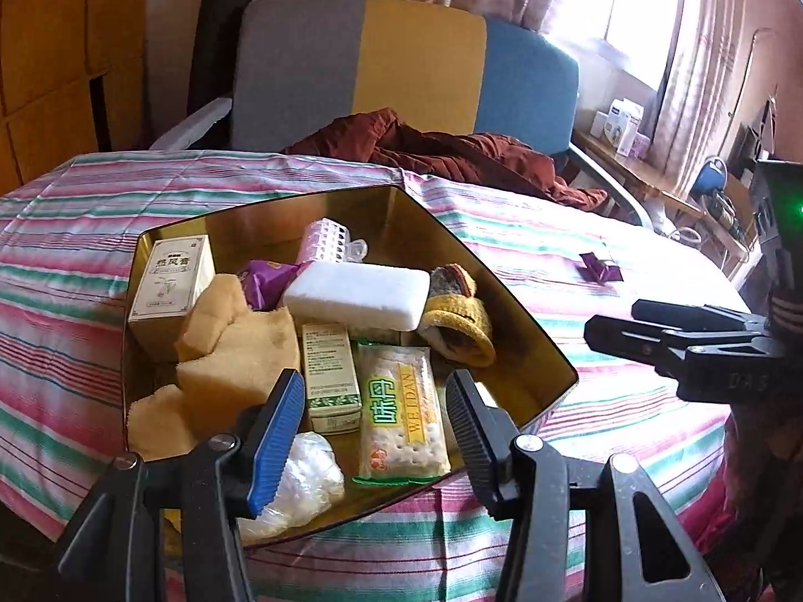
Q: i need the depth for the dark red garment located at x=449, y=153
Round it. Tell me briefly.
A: The depth of the dark red garment located at x=449, y=153 is 25 in.
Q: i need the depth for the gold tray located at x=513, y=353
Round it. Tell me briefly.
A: The depth of the gold tray located at x=513, y=353 is 10 in.
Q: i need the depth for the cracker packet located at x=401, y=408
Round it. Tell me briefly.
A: The depth of the cracker packet located at x=401, y=408 is 8 in.
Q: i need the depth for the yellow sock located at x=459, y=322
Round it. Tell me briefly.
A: The depth of the yellow sock located at x=459, y=322 is 9 in.
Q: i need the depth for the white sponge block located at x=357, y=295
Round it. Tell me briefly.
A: The depth of the white sponge block located at x=357, y=295 is 9 in.
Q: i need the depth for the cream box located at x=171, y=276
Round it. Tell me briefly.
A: The depth of the cream box located at x=171, y=276 is 9 in.
